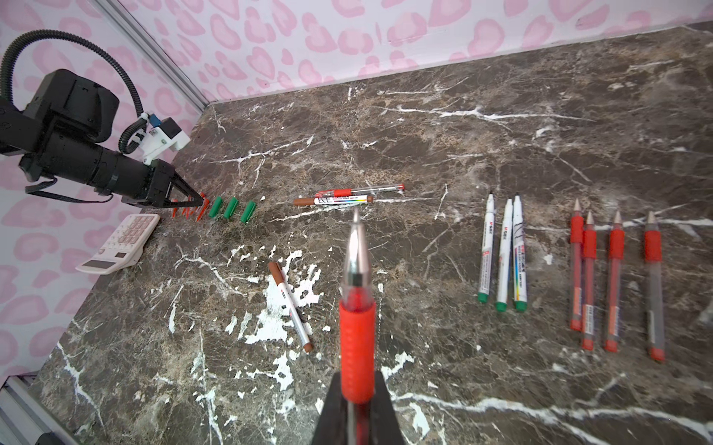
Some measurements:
Q: Say the depth of the spot at (x=396, y=381). I need it in m.
A: 0.271 meters
Q: How far do you reckon the spot at (x=474, y=205) is from the spot at (x=468, y=431) (m)?
A: 0.229 meters
Q: What's the depth of the spot at (x=461, y=118) in this frame (m)?
A: 0.397 meters
Q: Distance of the spot at (x=474, y=205) from camera < 0.4 meters? Yes or no?
A: yes
Q: From where this photo was taken, how far away is the spot at (x=233, y=180) (m)?
A: 0.532 meters
Q: Which is nearer to the camera, would you say: the spot at (x=556, y=278) or the spot at (x=375, y=54)?
A: the spot at (x=556, y=278)
Q: The spot at (x=468, y=431) — depth (m)?
A: 0.234 meters
